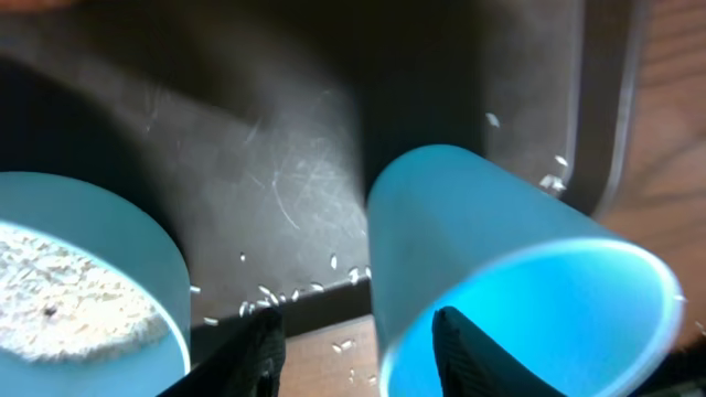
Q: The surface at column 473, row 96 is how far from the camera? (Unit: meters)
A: approximately 0.141 m
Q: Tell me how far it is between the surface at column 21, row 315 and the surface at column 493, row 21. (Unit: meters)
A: approximately 0.216 m
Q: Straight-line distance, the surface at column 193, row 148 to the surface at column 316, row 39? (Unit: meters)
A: approximately 0.061 m
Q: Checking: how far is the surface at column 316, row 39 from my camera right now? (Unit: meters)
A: approximately 0.123 m
